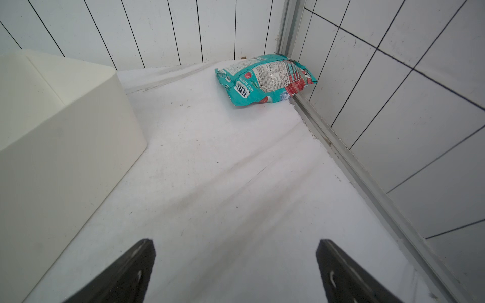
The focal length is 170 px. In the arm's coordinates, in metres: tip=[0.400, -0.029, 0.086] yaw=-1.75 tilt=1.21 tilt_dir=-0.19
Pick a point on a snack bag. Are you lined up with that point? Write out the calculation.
Snack bag: pixel (266, 78)
Going straight down, the gripper lands at: (235, 274)
Gap right in the picture ≈ 0.049 m
Gap up in the picture ≈ 0.252 m
Picture right, in the arm's axes = (cos(yaw), sin(yaw)) = (cos(-1.75), sin(-1.75)) = (-0.178, -0.984)
Picture up, in the arm's axes = (-sin(yaw), cos(yaw)) = (0.984, -0.178)
Move = gap right · picture right + gap up · picture up = 0.049 · (-0.178, -0.984) + 0.252 · (0.984, -0.178) = (0.239, -0.093) m
New position = tip + move = (0.400, -0.029) + (0.239, -0.093) = (0.639, -0.122) m
Distance to move = √(0.239² + (-0.093)²) = 0.256 m
Lined up (within 0.02 m)? 0.256 ≥ 0.02, so no
